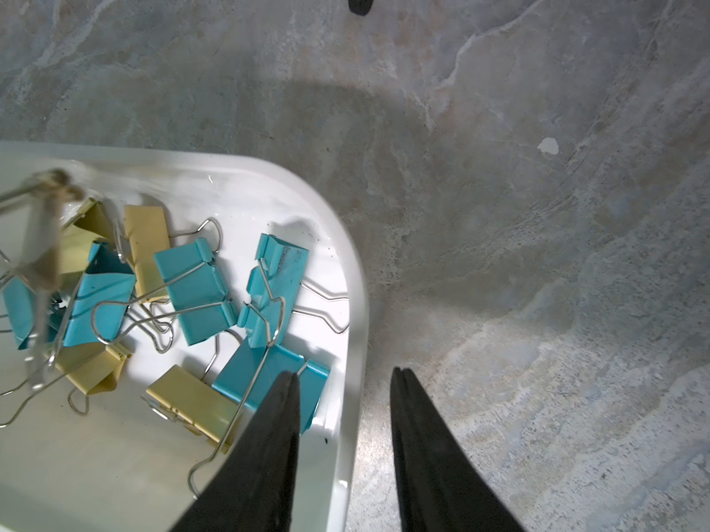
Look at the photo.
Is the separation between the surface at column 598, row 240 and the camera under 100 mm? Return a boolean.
False
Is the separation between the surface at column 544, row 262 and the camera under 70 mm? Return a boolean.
False
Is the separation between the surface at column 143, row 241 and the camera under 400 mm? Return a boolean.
True
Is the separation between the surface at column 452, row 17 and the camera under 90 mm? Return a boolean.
False
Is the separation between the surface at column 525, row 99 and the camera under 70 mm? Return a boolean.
False
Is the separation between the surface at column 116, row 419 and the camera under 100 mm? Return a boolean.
False
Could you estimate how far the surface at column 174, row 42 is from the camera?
Around 189 mm.
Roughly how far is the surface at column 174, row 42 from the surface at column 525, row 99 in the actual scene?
Around 216 mm.
